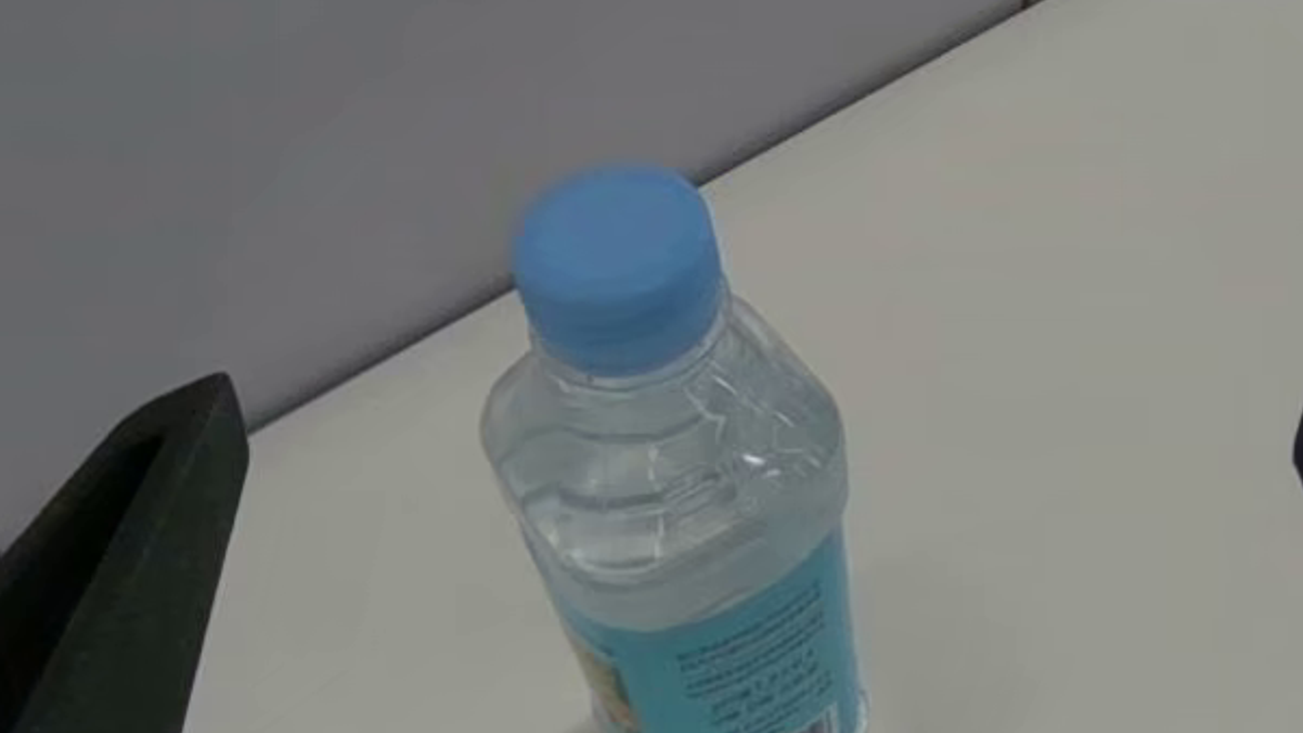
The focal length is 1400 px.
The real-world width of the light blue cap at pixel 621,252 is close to 1.3 in.
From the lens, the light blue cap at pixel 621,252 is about 8.6 in away.
